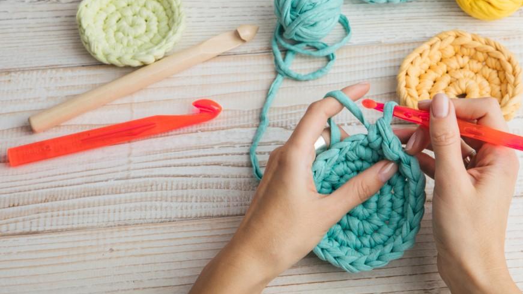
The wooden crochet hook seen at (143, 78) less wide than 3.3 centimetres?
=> yep
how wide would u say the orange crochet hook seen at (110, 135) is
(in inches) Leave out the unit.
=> 0.6
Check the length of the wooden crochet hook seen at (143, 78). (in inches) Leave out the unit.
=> 7.5
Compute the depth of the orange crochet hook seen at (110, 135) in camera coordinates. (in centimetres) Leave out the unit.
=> 58.5
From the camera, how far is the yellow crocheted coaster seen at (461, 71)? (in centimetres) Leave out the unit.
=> 59.6
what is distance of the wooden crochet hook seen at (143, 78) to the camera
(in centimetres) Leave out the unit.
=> 59.1
